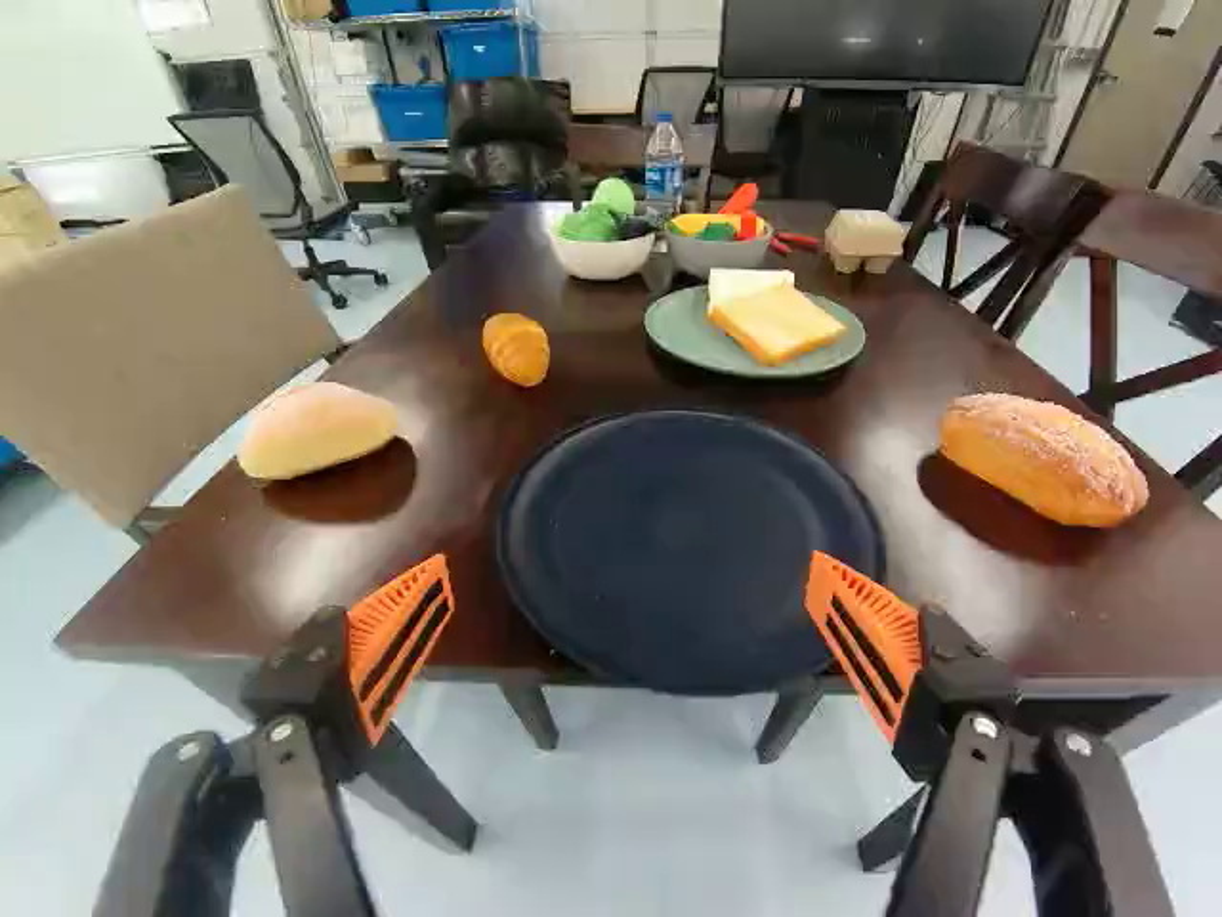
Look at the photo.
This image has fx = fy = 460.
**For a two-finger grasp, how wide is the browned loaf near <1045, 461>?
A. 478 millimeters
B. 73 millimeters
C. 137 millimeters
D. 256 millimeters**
B

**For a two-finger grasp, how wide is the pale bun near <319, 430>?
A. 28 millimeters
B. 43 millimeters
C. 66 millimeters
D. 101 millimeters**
C

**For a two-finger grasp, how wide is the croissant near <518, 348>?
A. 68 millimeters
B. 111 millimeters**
A

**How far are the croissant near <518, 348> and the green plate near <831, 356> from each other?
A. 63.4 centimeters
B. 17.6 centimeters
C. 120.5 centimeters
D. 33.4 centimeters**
D

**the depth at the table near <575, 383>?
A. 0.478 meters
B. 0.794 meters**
A

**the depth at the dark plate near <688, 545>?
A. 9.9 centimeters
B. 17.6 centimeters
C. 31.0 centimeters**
C

